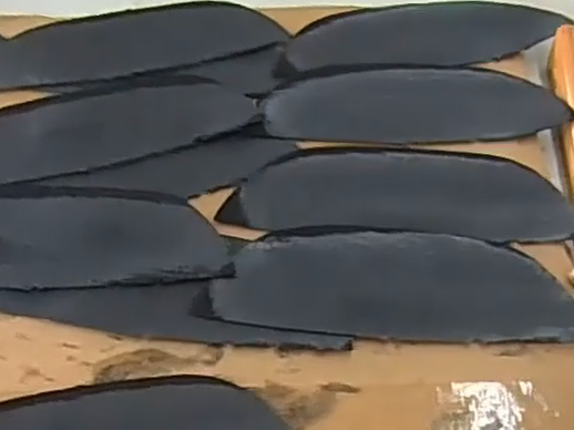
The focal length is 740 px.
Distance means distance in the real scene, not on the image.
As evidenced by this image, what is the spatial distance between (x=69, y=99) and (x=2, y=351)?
0.407ft

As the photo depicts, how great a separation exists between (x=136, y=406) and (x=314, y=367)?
0.063 metres

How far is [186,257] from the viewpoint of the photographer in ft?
0.990

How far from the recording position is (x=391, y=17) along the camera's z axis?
379mm

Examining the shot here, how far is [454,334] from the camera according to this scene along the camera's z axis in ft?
0.909

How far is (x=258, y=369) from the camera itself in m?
0.277

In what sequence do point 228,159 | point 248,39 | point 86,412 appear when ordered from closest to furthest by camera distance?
point 86,412
point 228,159
point 248,39

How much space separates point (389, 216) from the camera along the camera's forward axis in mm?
310

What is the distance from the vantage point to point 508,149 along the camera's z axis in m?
0.323

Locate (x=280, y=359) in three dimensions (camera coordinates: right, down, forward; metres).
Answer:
(-0.002, 0.053, 0.277)

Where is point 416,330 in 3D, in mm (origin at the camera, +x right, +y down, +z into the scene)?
(49, 43, 279)

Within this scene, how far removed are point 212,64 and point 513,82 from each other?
0.473 ft

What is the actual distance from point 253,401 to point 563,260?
0.135 m

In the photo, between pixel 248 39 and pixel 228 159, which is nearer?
pixel 228 159

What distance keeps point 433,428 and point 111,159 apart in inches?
7.01

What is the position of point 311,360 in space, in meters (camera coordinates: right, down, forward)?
(0.010, 0.053, 0.275)

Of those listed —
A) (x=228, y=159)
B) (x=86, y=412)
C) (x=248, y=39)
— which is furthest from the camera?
(x=248, y=39)

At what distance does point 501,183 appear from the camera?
31.4cm

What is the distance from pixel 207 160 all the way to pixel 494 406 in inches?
6.25

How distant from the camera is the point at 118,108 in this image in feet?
1.143

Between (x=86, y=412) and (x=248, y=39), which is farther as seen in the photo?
(x=248, y=39)

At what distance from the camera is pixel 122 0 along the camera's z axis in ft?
1.312

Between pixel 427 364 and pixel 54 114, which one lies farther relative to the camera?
pixel 54 114
